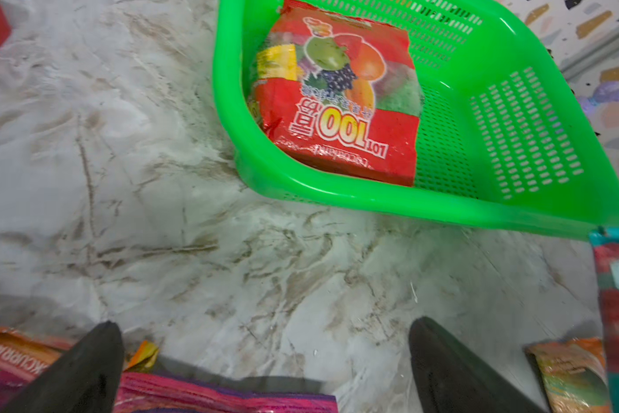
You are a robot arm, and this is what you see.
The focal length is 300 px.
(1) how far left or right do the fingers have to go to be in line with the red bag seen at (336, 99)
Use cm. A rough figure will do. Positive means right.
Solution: 5
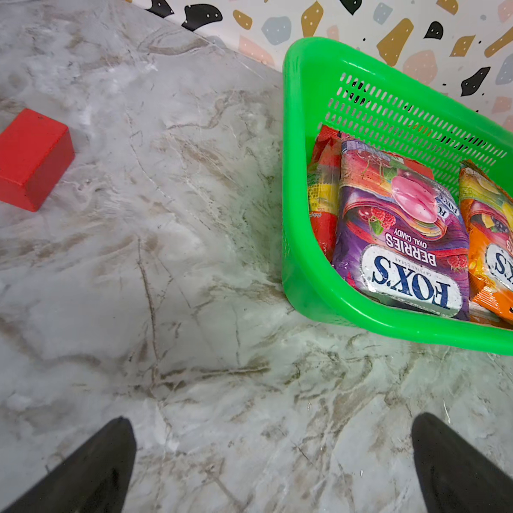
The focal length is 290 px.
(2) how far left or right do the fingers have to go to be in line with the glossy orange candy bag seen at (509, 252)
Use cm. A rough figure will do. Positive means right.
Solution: 22
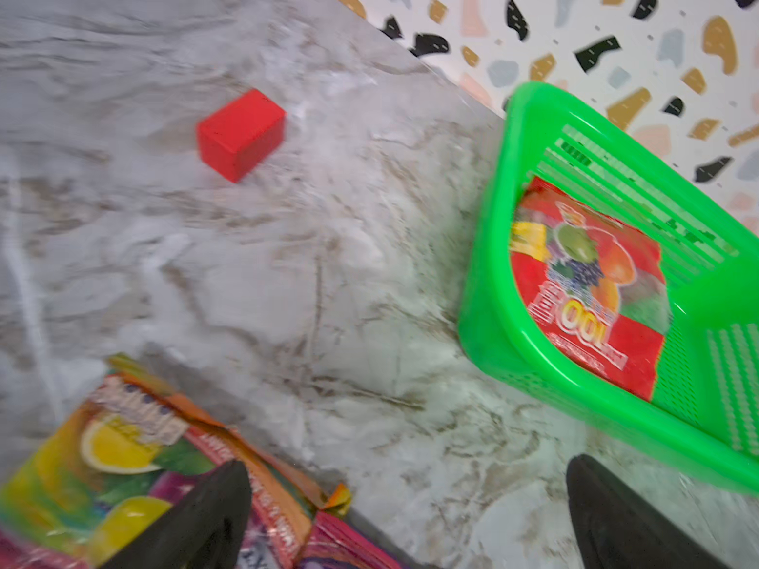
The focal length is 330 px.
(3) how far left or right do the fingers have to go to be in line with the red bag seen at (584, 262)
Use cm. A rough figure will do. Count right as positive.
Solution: 13
